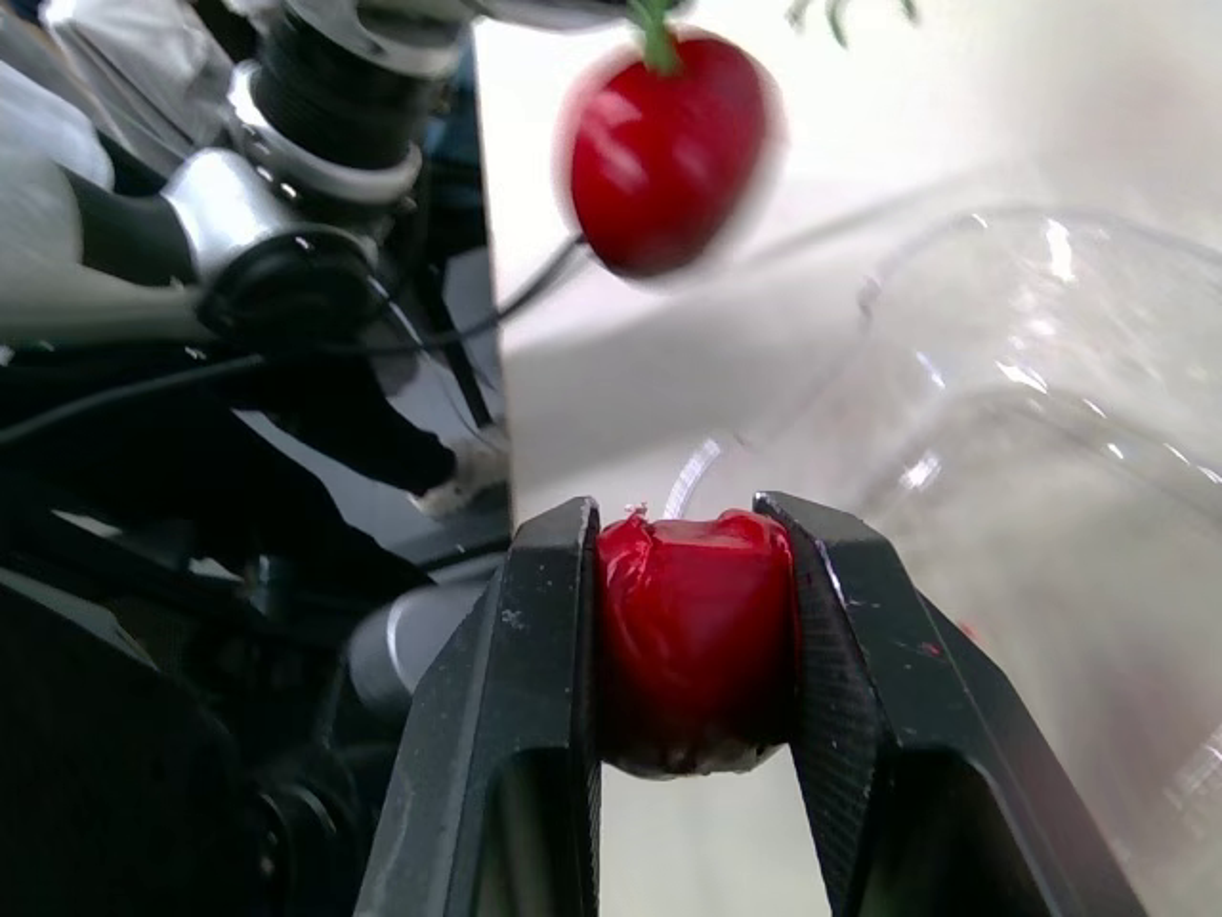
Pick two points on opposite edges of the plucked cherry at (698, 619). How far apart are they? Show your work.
True size ≈ 2.6 cm
Edges: (698, 522), (698, 774)
Size in pixels = 774 − 522 = 252 px
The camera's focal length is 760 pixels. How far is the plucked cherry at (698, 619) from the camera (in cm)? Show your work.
Depth = focal length × true size ÷ size in pixels = 760 × 2.6 ÷ 252 = 7.8 cm
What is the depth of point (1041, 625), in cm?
22.8
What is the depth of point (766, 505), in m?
0.09
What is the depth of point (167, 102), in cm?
88.3
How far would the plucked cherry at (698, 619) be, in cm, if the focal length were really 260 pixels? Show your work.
Depth = focal length × true size ÷ size in pixels = 260 × 2.6 ÷ 252 = 2.7 cm
